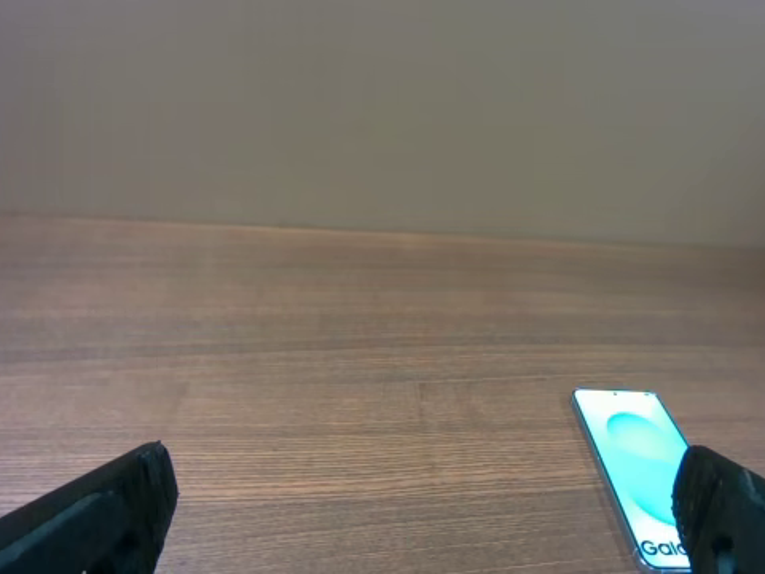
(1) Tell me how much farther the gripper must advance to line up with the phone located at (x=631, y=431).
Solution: About 8.3in.
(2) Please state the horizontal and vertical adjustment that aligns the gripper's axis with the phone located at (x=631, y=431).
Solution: Right by 5.5in, down by 7.0in.
